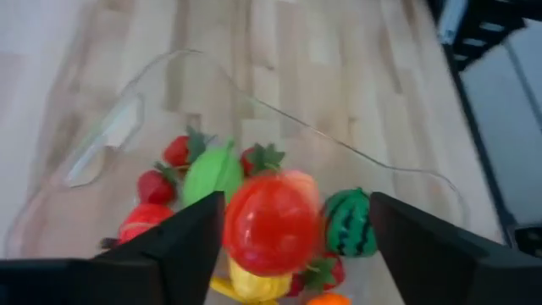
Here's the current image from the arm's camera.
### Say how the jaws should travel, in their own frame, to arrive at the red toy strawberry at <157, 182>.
Using the gripper's own axes, the move from the fingertips to the red toy strawberry at <157, 182> is 107 mm left, 44 mm down and 109 mm forward.

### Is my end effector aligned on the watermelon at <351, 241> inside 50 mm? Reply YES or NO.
NO

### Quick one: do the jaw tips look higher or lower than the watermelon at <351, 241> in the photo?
The jaw tips are higher in the photo.

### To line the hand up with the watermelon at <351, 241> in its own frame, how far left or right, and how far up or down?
Aligning the claw with the watermelon at <351, 241> in the gripper frame takes 55 mm right and 91 mm down.

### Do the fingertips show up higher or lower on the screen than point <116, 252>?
In the photo, the fingertips appear higher than point <116, 252>.

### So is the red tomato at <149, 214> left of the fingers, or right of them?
The red tomato at <149, 214> is positioned to the gripper's left.

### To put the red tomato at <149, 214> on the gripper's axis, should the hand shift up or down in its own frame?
To aim directly at the red tomato at <149, 214>, the end effector must shift, in its own frame, down.

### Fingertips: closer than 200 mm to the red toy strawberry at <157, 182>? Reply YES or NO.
YES

